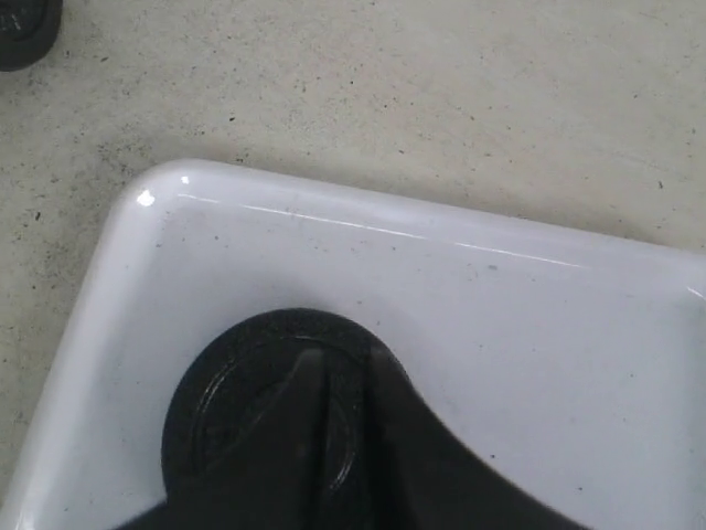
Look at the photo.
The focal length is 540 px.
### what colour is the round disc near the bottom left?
the round disc is black.

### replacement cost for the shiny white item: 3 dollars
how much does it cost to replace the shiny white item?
it costs 3 dollars to replace.

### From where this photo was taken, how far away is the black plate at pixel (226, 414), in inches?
7.6 inches

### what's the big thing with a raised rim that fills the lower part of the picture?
it's a white tray.

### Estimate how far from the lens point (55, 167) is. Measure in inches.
9.6 inches

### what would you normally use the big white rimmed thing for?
holding or carrying things

